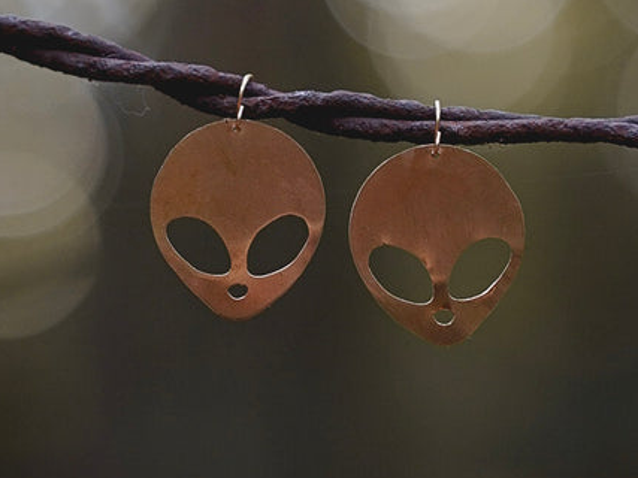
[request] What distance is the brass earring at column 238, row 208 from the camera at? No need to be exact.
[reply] 246 millimetres
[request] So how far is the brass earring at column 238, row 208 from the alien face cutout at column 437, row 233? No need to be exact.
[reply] 36 millimetres
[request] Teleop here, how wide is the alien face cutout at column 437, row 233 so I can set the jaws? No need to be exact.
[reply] 31 millimetres
